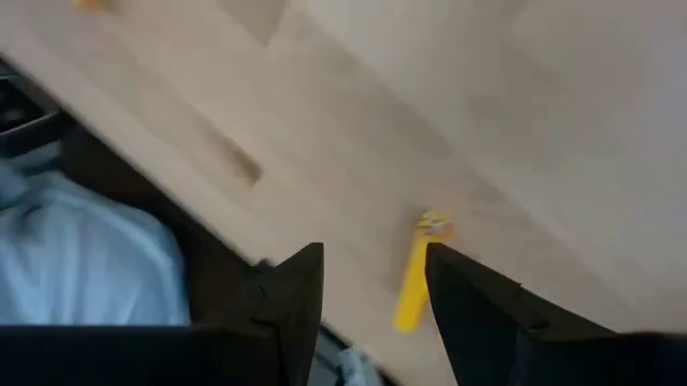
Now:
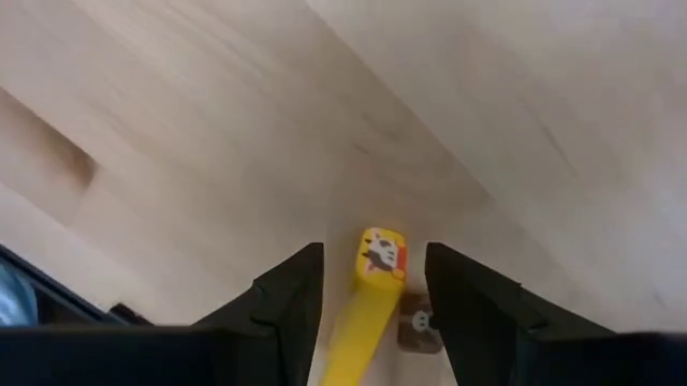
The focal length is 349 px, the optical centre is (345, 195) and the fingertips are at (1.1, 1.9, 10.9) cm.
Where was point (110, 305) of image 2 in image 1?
[259, 258]
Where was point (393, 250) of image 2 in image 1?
[442, 224]
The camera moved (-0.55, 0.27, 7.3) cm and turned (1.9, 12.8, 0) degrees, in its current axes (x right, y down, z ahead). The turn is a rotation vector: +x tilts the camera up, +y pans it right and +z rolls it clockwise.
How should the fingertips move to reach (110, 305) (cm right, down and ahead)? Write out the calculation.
Same point in image 1: (259, 258)
Lens distortion: small
With the camera's turn undone = (259, 258) rotated by (-1.9, -12.8, 0) degrees = (169, 276)
Parallax in x = 169 - 110 = 59 px
Pixels from centre = 169 - 345 = -176 px
Depth = (focal length · move right - pixels from centre · move ahead) / parallax = (349 · (-0.55) - (-176) · 7.3) / 59 = (-191.95 - (-1284.8)) / 59 = 1092.85 / 59 = 18.5 cm
Right of the camera ≈ -12.6 cm
Down from the camera ≈ 5.9 cm
Offset = (right, down, depth) - fingertips = (-12.6, 5.9, 18.5) - (1.1, 1.9, 10.9) = (-13.7, 4.0, 7.6) cm
Would the fingertips close on that exact spot? no
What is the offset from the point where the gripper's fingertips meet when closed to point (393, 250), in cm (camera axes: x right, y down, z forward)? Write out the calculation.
Same point in image 1: (442, 224)
Lens distortion: small
With the camera's turn undone = (442, 224) rotated by (-1.9, -12.8, 0) degrees = (362, 234)
Parallax in x = 362 - 393 = -31 px
Pixels from centre = 362 - 345 = 17 px
Depth = (focal length · move right - pixels from centre · move ahead) / parallax = (349 · (-0.55) - 17 · 7.3) / (-31) = (-191.95 - 124.1) / (-31) = -316.05 / (-31) = 10.2 cm
Right of the camera = (x - centre x) · depth / focal length = (393 - 345) · 10.2 / 349 = 1.4 cm
Down from the camera = (y - centre y) · depth / focal length = (250 - 195) · 10.2 / 349 = 1.6 cm
Offset = (right, down, depth) - fingertips = (1.4, 1.6, 10.2) - (1.1, 1.9, 10.9) = (0.3, -0.3, -0.7) cm
Would the fingertips close on that exact spot? yes
